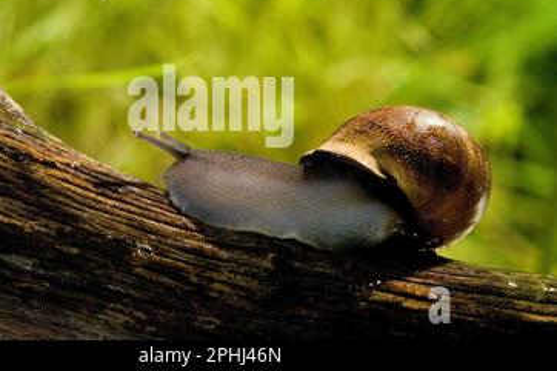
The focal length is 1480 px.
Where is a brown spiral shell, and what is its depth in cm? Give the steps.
Position in the image: (417, 167)
Edge pixels: (346, 122), (485, 208)
Size in the image = √((485 - 346)² + (208 - 122)²) = 163 px
Real size ≈ 2.6 cm
Depth = focal length × real size / size in the image = 1480 × 2.6 / 163 = 23.6 cm
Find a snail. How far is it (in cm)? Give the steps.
Position in the image: (345, 183)
Edge pixels: (170, 190), (490, 177)
Size in the image = √((490 - 170)² + (190 - 177)²) = 320 px
Real size ≈ 5.2 cm
Depth = focal length × real size / size in the image = 1480 × 5.2 / 320 = 24.1 cm
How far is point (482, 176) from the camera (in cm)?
23.8
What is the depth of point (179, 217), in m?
0.231
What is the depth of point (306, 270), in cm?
22.7
